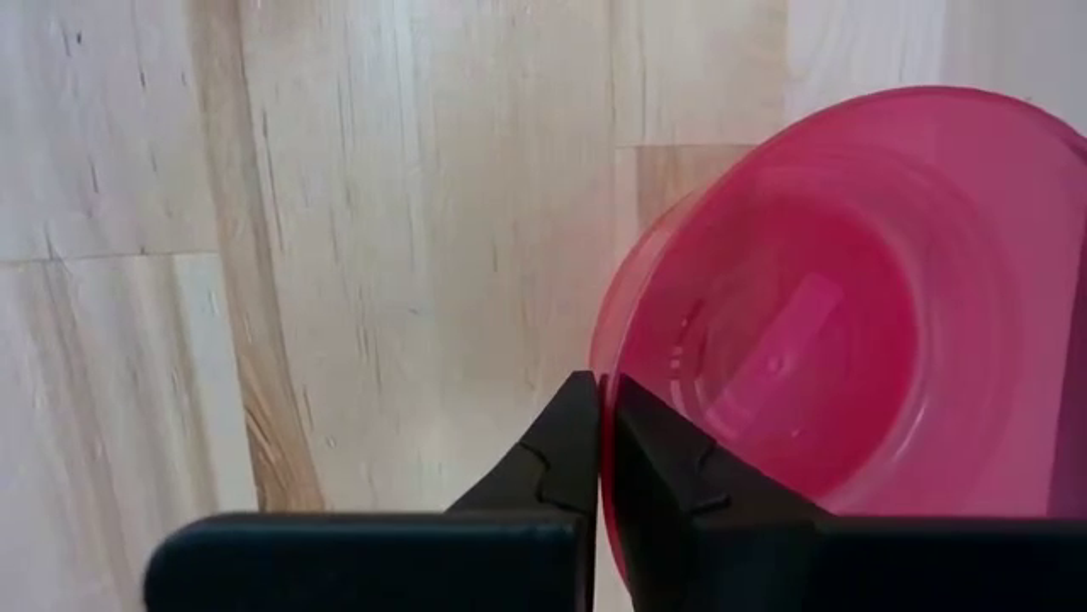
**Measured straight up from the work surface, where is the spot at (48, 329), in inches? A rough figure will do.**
0 inches

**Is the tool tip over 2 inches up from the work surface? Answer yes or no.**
no

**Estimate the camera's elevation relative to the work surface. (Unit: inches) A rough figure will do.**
5 inches

